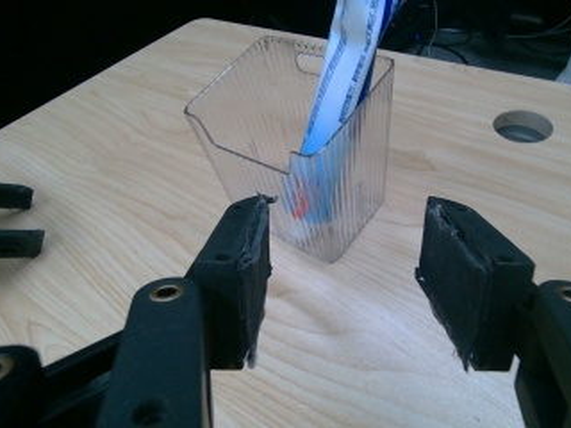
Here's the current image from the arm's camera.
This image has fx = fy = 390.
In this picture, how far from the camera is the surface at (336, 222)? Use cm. 24.9 cm from the camera.
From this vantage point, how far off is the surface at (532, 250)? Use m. 0.252 m.
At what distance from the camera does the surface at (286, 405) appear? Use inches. The surface at (286, 405) sits about 8.7 in away.
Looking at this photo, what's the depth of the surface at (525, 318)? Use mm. Somewhere near 68 mm.
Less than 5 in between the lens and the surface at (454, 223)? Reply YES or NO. YES
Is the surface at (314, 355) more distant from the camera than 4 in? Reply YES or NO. YES
